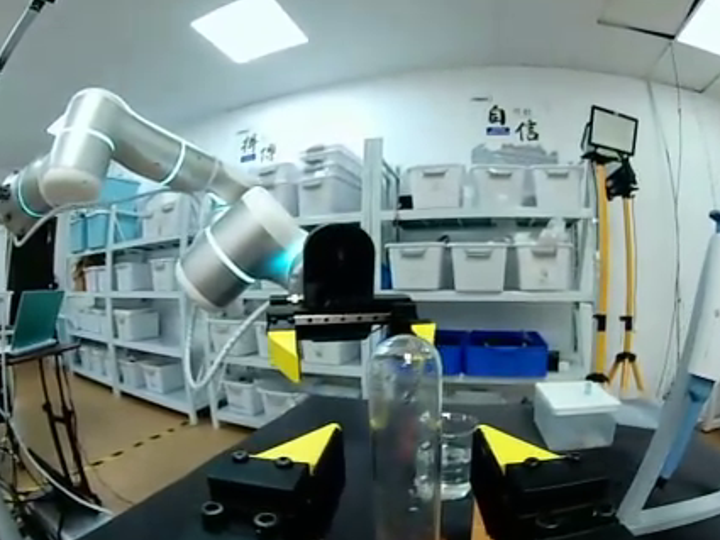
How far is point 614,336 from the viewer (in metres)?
1.82

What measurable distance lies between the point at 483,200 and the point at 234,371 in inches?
82.12

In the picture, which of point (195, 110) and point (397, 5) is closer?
point (397, 5)

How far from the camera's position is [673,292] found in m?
1.71

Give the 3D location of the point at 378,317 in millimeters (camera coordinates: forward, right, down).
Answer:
(328, 17, 44)

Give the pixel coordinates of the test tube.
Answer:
(404, 464)

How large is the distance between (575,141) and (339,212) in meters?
1.66

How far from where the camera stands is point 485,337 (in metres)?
2.02

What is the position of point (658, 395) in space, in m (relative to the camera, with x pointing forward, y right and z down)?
(1.693, 2.013, 0.830)

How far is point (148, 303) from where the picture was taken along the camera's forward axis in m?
3.14

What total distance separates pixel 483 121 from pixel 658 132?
1.35 metres

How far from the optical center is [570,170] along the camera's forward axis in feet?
5.04

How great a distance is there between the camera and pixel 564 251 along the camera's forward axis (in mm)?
1491

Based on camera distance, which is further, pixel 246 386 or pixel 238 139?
pixel 238 139

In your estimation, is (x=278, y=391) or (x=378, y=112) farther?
(x=378, y=112)

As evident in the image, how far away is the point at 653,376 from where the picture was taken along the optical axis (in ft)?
5.65

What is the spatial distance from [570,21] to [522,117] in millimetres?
808

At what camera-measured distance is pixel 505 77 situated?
7.193 ft
